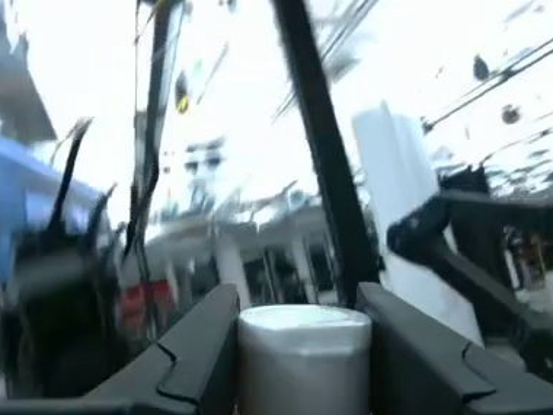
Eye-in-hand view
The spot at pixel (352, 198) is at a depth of 0.55 meters.
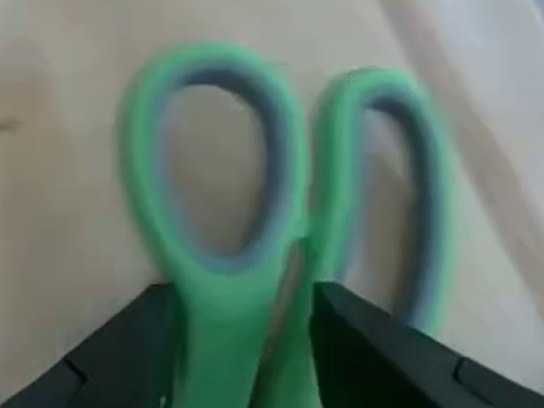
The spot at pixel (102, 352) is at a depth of 0.08 meters.
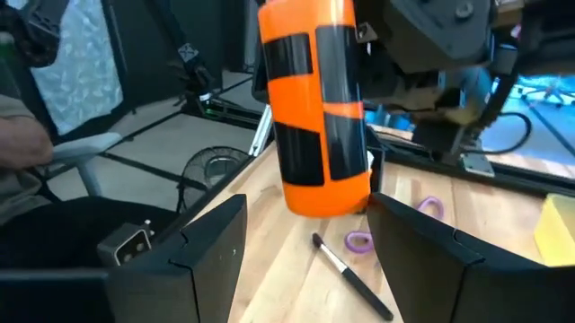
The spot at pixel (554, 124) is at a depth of 3.23 meters.
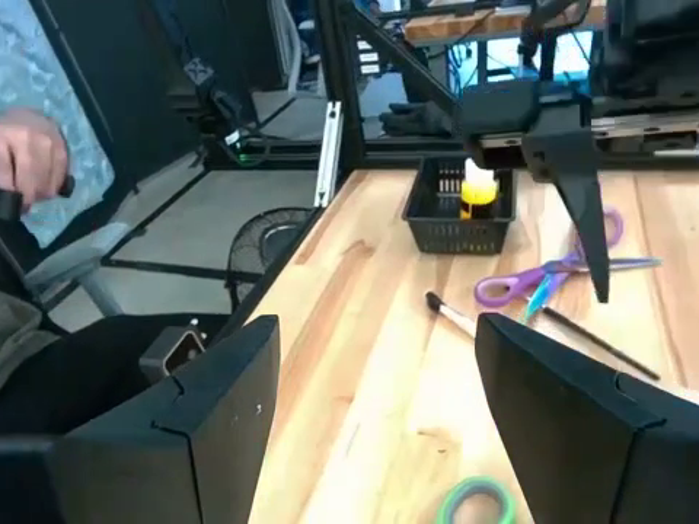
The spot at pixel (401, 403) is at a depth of 0.37 meters.
